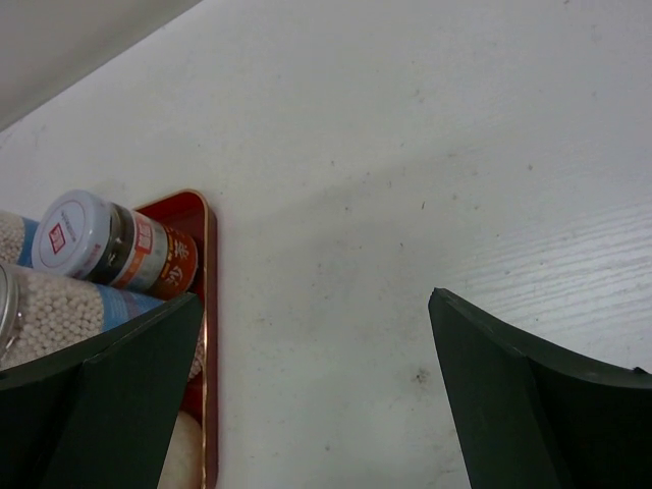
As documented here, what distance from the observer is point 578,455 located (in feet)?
0.21

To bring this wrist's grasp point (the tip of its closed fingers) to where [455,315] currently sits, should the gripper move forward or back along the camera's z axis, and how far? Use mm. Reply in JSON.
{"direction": "back", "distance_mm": 31}

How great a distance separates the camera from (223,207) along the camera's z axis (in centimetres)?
33.2

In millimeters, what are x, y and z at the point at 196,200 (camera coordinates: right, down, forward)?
(-109, -40, 331)

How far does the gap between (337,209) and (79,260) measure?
165mm

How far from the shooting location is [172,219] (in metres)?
0.35

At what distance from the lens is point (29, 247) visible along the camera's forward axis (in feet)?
0.91

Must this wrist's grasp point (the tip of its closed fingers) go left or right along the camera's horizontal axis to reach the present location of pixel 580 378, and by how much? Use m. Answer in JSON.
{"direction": "right", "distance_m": 0.047}

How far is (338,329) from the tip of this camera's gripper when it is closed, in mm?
113

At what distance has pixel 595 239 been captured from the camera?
209 mm

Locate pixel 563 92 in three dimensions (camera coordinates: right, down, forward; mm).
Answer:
(142, -94, 239)

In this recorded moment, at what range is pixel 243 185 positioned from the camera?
329mm

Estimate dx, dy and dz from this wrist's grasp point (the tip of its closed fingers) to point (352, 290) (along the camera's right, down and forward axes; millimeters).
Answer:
(21, 8, 111)

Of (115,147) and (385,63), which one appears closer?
(385,63)

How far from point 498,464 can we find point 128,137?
0.45 m

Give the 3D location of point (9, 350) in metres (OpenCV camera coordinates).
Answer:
(-0.145, 0.047, 0.180)

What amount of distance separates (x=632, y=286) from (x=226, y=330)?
24.9cm

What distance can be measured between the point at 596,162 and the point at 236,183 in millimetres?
252

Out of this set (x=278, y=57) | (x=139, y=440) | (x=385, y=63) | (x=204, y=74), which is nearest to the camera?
(x=139, y=440)

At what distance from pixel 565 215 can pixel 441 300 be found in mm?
131

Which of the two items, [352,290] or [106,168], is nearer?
[352,290]

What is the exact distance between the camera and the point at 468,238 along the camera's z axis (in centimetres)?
23.8

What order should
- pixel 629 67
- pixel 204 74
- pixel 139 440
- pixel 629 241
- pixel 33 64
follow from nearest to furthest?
pixel 139 440 < pixel 629 241 < pixel 629 67 < pixel 204 74 < pixel 33 64

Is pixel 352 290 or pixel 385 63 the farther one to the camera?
pixel 385 63

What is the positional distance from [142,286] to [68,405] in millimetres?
217

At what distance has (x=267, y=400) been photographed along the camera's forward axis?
26.3 cm

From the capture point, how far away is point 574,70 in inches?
9.45
